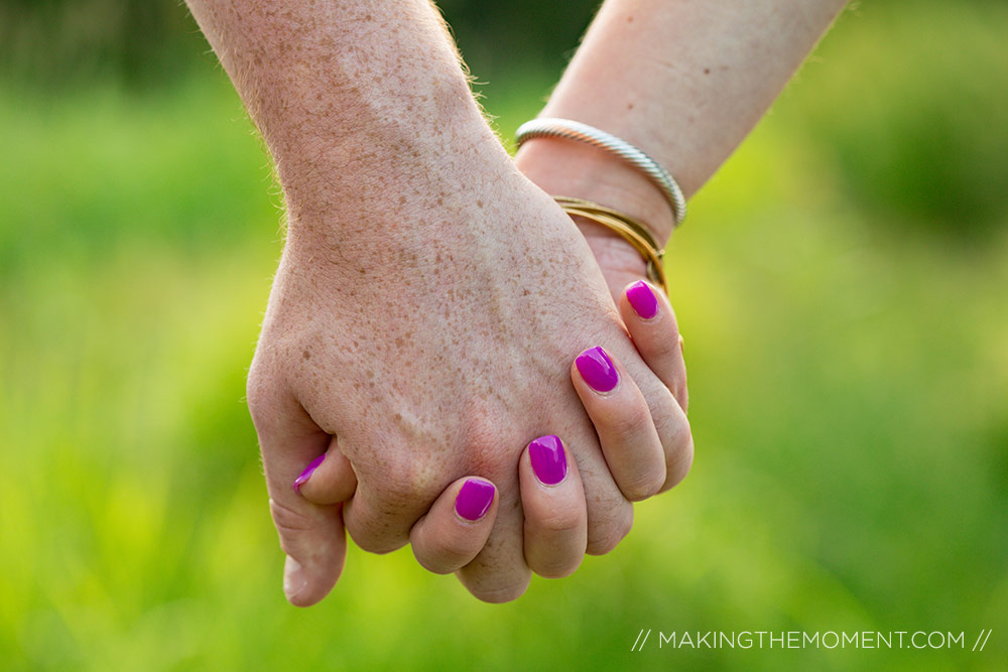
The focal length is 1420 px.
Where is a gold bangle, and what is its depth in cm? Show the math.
Position in the image: (624, 231)
Opposite edges: (553, 196), (667, 287)
Size in pixels = √((667 - 553)² + (287 - 196)²) = 146 px
Physical size ≈ 4.1 cm
Distance = focal length · physical size / size in pixels = 1420 · 4.1 / 146 = 39.9 cm
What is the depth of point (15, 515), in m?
0.547
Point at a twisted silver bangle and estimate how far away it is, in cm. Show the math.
Position in the image: (613, 148)
Opposite edges: (532, 120), (685, 200)
Size in pixels = √((685 - 532)² + (200 - 120)²) = 173 px
Physical size ≈ 4.8 cm
Distance = focal length · physical size / size in pixels = 1420 · 4.8 / 173 = 39.4 cm
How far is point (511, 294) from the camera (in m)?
0.349
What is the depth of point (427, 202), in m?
0.342
